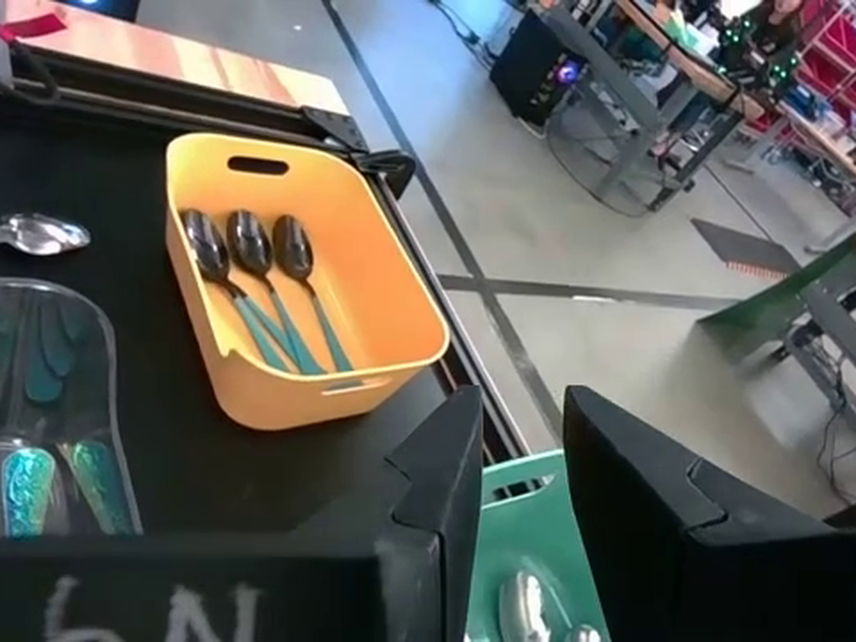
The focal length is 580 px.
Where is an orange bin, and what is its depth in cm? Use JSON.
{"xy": [386, 339], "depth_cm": 43.0}
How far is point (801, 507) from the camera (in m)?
2.269
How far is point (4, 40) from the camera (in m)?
0.425
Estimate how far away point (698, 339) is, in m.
2.755
